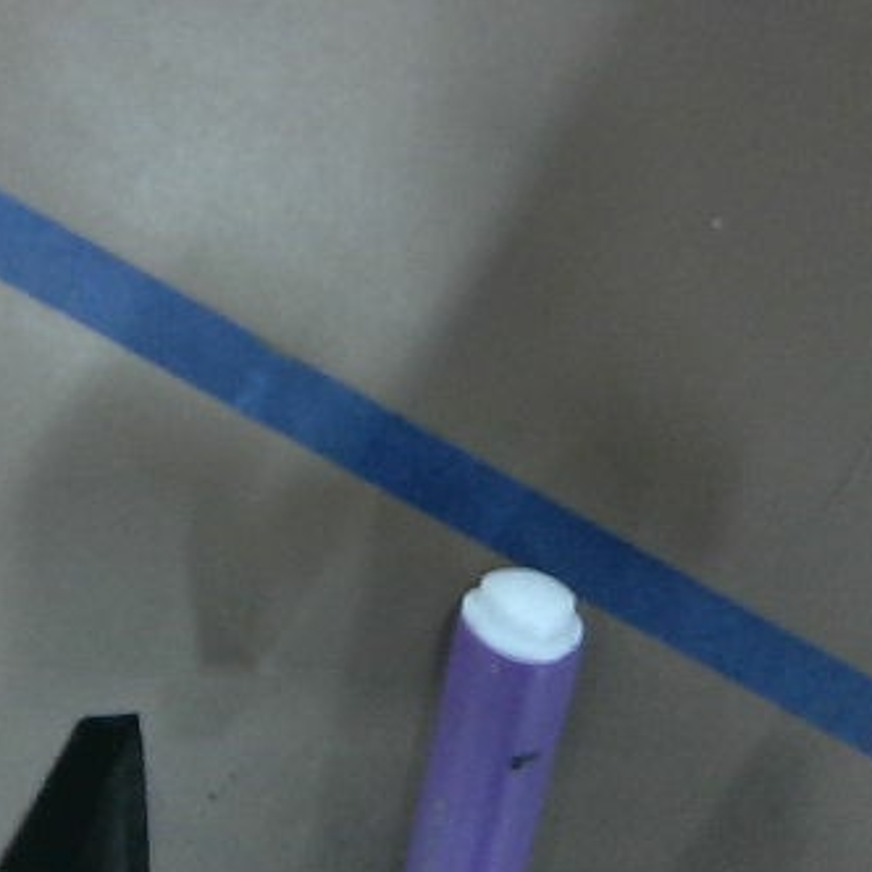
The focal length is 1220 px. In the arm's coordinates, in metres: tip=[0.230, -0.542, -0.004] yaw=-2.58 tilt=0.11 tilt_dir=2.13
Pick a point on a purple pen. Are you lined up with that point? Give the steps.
Purple pen: at (492, 781)
Spot straight below the gripper: (508, 735)
Gap right in the image ≈ -0.002 m
Gap up in the image ≈ -0.001 m
Image right, in the arm's axes = (cos(yaw), sin(yaw)) = (cos(-2.58), sin(-2.58)) = (-0.846, -0.533)
Image up, in the arm's axes = (-sin(yaw), cos(yaw)) = (0.533, -0.846)
Move = gap right × image right + gap up × image up = -0.002 × (-0.846, -0.533) + (-0.001) × (0.533, -0.846) = (0.001, 0.002) m
Target = tip + move = (0.230, -0.542) + (0.001, 0.002) = (0.231, -0.540) m
Length of the move = √(0.001² + 0.002²) = 0.002 m
Lined up (within 0.02 m)? 0.002 < 0.02, so yes
